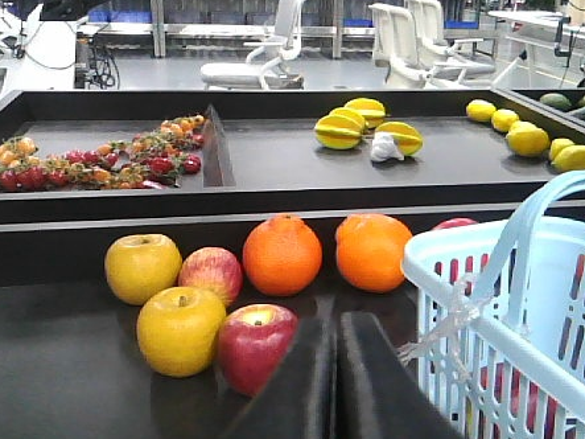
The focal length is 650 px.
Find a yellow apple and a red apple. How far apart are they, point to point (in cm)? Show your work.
Yellow apple: pixel (141, 262), depth ≈ 70.7 cm
Red apple: pixel (255, 335), depth ≈ 56.6 cm
Offset across the image ≈ 14.9 cm
Depth offset = 70.7 − 56.6 = 14.1 cm
Straight-line distance = √(offset across the image² + depth offset²) = √(14.9² + 14.1²) = 20.5 cm
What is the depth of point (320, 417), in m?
0.082
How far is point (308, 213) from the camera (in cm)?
83.2
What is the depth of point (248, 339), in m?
0.563
